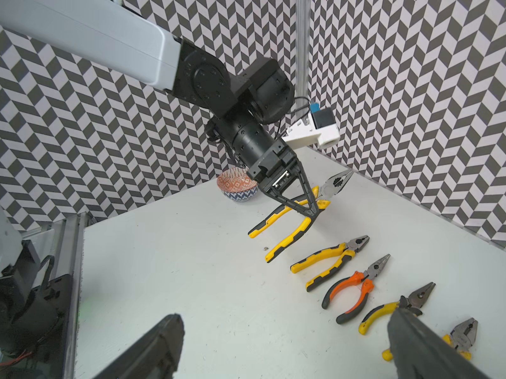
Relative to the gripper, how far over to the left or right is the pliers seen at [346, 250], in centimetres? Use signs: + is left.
-14.3
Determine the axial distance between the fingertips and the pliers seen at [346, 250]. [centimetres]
26.8
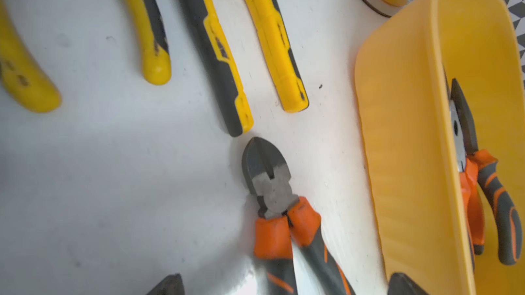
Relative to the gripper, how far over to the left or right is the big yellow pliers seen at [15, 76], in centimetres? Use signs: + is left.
8.5
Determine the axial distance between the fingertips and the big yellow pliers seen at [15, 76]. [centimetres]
1.3
